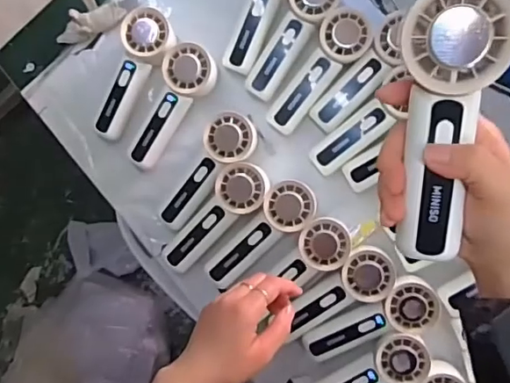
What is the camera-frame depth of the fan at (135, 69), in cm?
62.6
